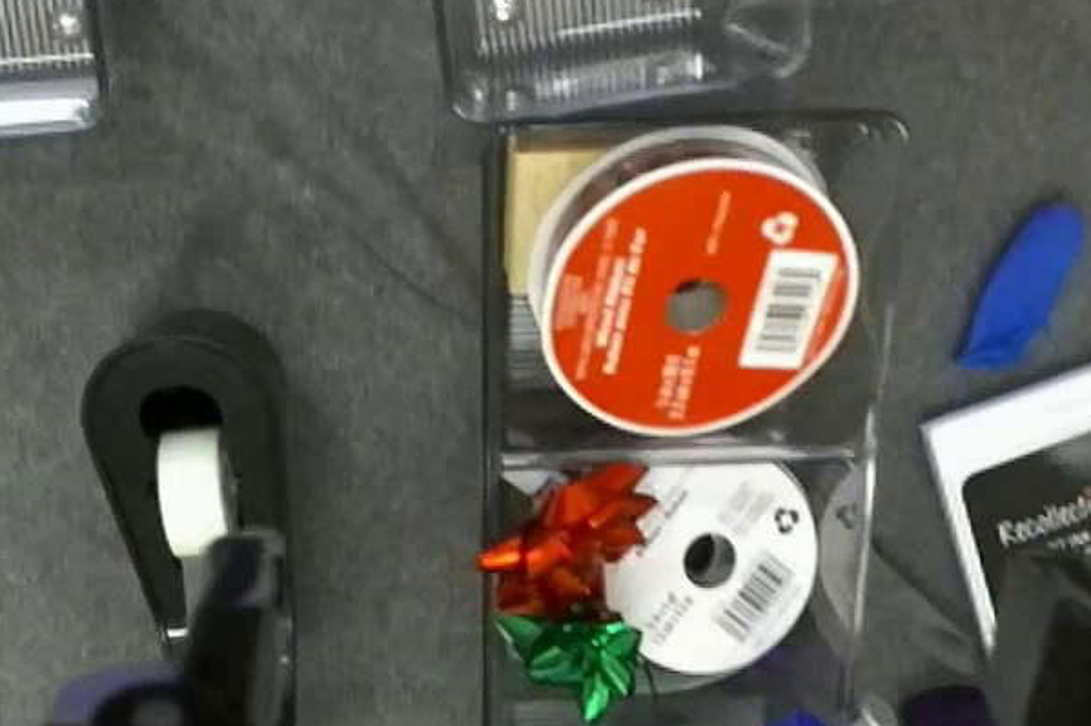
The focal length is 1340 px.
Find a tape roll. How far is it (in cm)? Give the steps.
Position in the image: (195, 472)
Edge pixels: (191, 429), (200, 556)
Size in pixels = sqrt((200 - 191)^2 + (556 - 429)^2) = 127 px
Real size ≈ 4.2 cm
Depth = focal length * real size / size in pixels = 1340 * 4.2 / 127 = 44.3 cm
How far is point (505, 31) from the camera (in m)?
0.439
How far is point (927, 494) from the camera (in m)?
0.501
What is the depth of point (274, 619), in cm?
13.7
